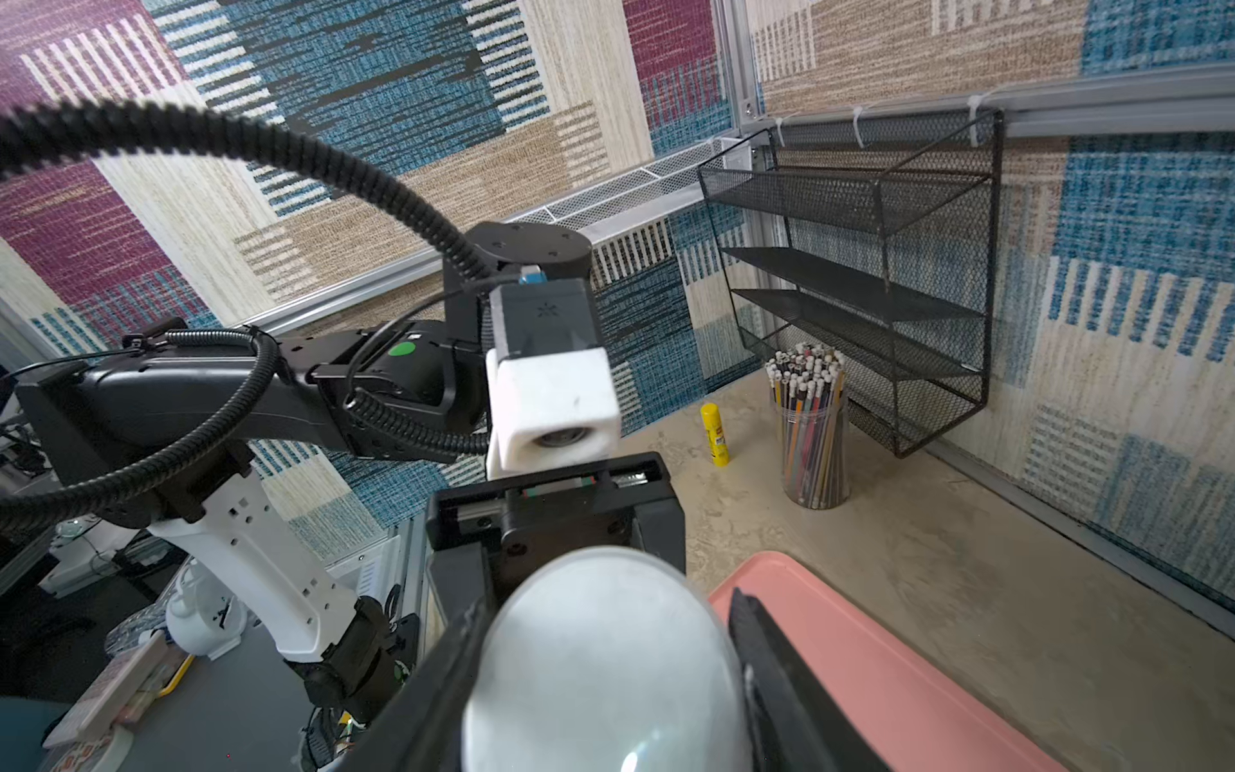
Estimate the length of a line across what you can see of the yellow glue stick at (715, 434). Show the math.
True span ~ 10.2 cm
Edge pixels: (708, 403), (723, 466)
Span in pixels = sqrt((723 - 708)**2 + (466 - 403)**2) = 65 px
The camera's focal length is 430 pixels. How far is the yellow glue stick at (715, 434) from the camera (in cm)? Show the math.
Distance = focal length * true span / span in pixels = 430 * 10.2 / 65 = 67.5 cm
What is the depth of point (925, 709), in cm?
37.0
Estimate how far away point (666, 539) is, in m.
0.18
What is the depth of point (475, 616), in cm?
8.7
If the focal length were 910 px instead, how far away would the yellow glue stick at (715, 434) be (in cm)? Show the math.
Distance = focal length * true span / span in pixels = 910 * 10.2 / 65 = 142.8 cm
